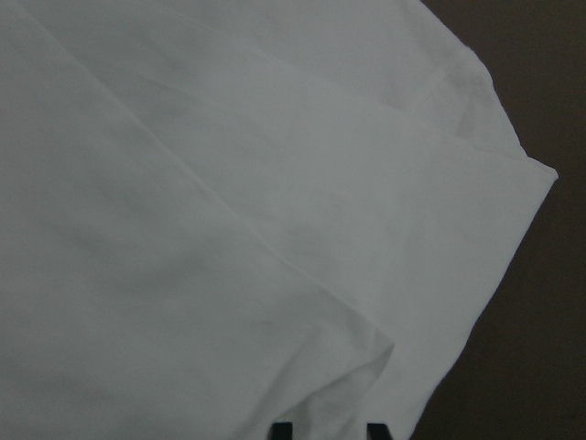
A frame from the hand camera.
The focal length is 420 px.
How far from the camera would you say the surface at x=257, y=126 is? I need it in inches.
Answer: Close to 8.6 in.
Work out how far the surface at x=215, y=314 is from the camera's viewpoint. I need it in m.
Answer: 0.188 m, roughly.
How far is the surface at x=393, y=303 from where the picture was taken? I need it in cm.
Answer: Close to 22.0 cm.
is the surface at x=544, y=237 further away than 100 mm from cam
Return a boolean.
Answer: true
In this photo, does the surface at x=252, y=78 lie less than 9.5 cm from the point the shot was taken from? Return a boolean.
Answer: false
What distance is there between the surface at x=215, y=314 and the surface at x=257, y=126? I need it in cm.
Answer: They're about 9.7 cm apart.
